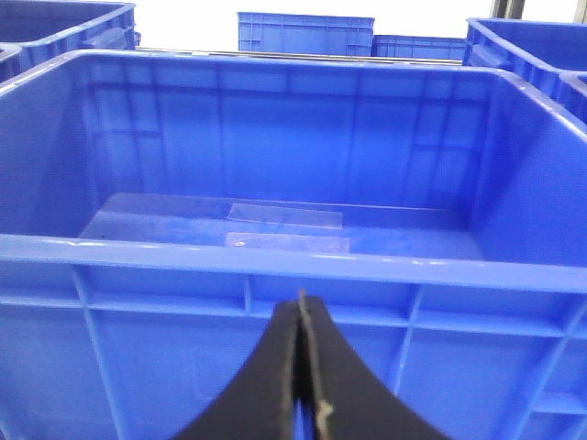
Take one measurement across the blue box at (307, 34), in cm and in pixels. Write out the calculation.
True size ~ 41.9 cm
Opposite edges: (239, 31), (372, 37)
Size in pixels = sqrt((372 - 239)**2 + (37 - 31)**2) = 133 px
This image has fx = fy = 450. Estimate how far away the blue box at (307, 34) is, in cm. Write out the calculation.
Distance = focal length * true size / size in pixels = 450 * 41.9 / 133 = 141.8 cm
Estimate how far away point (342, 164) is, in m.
0.49
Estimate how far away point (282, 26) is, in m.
1.42
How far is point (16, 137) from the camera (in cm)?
34.9
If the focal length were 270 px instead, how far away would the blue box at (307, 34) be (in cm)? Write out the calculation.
Distance = focal length * true size / size in pixels = 270 * 41.9 / 133 = 85.1 cm
